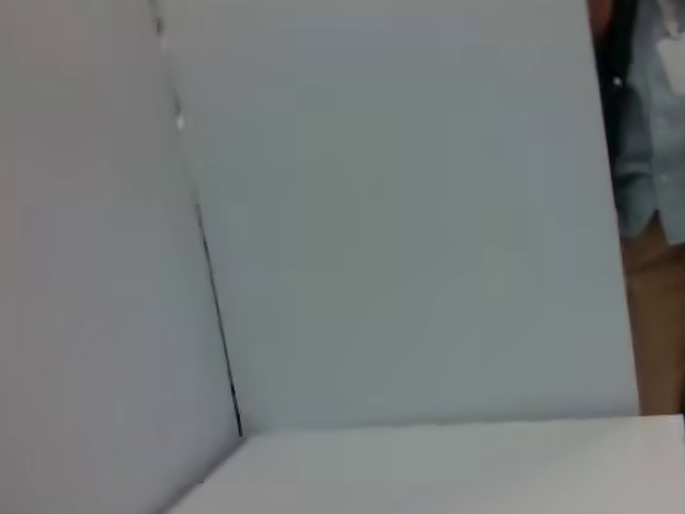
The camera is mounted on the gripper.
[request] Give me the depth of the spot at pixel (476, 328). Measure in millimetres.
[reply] The camera is 900 millimetres from the spot at pixel (476, 328).
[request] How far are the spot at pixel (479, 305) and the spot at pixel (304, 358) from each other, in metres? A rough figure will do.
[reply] 0.21 metres
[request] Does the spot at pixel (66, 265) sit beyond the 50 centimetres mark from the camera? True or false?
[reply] True
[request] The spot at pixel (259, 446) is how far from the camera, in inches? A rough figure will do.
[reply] Its depth is about 39 inches.
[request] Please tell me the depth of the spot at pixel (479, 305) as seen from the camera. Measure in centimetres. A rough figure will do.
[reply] About 89 centimetres from the camera.
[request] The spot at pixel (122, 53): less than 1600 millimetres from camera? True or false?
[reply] True
